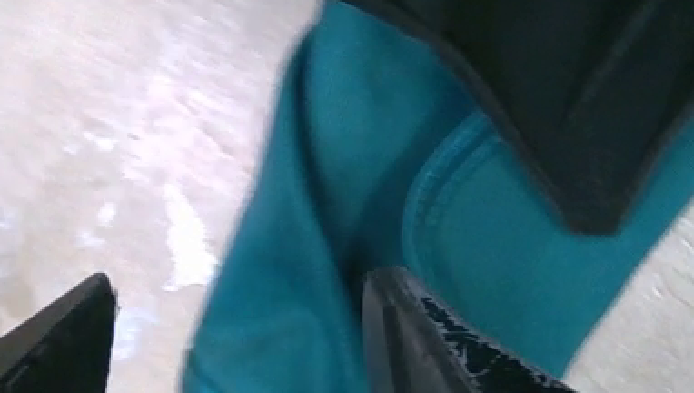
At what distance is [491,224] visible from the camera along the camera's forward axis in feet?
0.63

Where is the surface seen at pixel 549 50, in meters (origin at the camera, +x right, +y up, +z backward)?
(0.038, 0.028, -0.148)

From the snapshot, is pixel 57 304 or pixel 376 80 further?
pixel 376 80

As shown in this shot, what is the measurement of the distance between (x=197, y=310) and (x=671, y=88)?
13.9 cm

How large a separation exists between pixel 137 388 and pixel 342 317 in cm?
8.1

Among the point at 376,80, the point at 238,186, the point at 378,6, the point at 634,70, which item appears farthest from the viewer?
the point at 238,186

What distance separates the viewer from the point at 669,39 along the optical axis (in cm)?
14.8

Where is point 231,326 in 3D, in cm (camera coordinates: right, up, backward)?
(-3.1, -3.4, -20.6)

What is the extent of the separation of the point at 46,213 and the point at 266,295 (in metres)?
0.08

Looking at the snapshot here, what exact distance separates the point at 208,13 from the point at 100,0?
33 mm

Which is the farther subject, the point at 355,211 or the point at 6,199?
the point at 6,199

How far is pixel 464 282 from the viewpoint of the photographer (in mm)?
196

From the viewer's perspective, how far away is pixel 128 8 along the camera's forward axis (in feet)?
0.70

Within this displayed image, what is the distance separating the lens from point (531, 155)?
0.543 feet

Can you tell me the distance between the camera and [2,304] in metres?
0.24

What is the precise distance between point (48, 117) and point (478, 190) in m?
0.13

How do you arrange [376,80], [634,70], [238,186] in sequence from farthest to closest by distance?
[238,186], [376,80], [634,70]

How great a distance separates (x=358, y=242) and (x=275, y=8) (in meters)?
0.07

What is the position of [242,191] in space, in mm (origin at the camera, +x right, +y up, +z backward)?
(-29, 1, -217)

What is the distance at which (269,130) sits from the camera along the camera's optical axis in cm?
20.1

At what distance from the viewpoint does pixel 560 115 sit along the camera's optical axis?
0.16 m

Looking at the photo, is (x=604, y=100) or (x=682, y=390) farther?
(x=682, y=390)

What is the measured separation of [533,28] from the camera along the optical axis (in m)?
0.14
